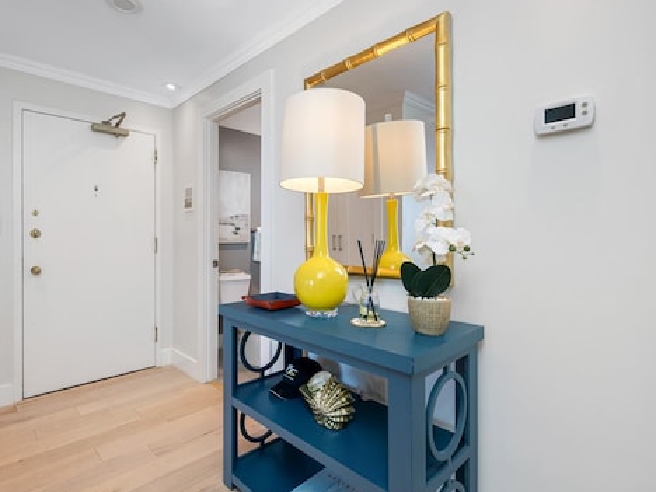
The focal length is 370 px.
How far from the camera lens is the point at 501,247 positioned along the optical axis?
133 cm

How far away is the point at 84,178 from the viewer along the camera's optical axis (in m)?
2.62

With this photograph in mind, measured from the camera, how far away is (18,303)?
2.34 meters

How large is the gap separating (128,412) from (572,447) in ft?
7.56

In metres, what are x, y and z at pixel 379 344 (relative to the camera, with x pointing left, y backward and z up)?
(-0.15, -1.14, -0.29)

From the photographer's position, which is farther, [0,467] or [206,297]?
[206,297]

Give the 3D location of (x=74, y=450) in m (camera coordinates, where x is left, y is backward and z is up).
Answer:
(1.33, -1.85, -1.07)

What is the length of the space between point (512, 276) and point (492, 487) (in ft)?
2.40

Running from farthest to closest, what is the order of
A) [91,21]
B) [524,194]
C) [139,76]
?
[139,76]
[91,21]
[524,194]

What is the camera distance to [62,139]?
2.51 m

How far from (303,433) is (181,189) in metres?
2.28

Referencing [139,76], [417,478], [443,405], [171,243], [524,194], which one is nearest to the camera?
[417,478]

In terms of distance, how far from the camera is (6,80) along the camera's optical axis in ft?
7.41

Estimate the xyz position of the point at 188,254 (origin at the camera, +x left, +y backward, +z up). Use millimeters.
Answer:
(1128, -2899, -64)

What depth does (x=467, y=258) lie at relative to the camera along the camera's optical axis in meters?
1.39

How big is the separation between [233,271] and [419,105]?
8.78 ft

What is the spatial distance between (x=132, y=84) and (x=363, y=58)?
205 centimetres

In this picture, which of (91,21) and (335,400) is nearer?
(335,400)

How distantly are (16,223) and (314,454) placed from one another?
2.46m

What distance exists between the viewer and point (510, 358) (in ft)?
4.31

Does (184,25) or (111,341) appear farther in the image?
(111,341)

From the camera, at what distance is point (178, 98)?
9.79ft

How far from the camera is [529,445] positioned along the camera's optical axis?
128cm
